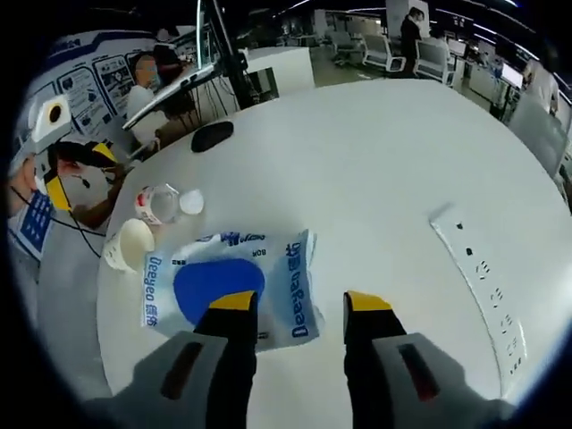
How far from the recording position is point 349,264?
0.17 m

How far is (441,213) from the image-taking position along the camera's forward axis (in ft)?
0.57

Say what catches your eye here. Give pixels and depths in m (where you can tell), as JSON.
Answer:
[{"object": "mouse", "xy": [212, 134], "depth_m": 0.332}, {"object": "cup", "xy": [127, 244]}, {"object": "strip", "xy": [487, 283]}]

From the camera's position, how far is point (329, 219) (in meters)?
0.20

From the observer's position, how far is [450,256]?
5.65 inches

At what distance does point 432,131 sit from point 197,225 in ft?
1.40

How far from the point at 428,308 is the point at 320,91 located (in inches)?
19.92

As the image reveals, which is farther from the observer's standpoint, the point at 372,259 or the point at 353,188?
the point at 353,188

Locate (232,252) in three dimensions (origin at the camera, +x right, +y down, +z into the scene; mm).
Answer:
(-66, 46, 186)

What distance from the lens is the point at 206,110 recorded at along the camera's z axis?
136.6 centimetres

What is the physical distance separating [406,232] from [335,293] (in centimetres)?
9.6

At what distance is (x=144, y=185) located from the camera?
0.33 metres

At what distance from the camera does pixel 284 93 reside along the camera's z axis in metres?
1.61

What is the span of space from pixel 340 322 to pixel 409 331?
2.56 inches

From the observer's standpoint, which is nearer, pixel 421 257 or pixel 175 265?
pixel 421 257

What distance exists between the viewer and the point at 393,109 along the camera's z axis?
0.33 metres

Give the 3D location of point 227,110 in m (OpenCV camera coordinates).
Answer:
(-0.611, -0.880, 1.446)

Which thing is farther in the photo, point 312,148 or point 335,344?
point 312,148
